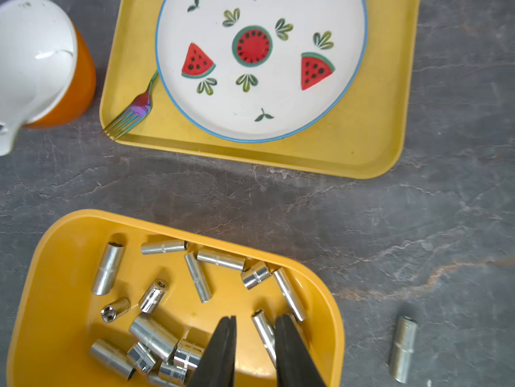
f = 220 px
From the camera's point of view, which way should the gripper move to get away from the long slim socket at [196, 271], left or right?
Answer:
right
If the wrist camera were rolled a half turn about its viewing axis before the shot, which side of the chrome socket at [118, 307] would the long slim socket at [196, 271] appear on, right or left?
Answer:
left
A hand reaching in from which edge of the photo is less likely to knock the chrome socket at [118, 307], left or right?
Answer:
right
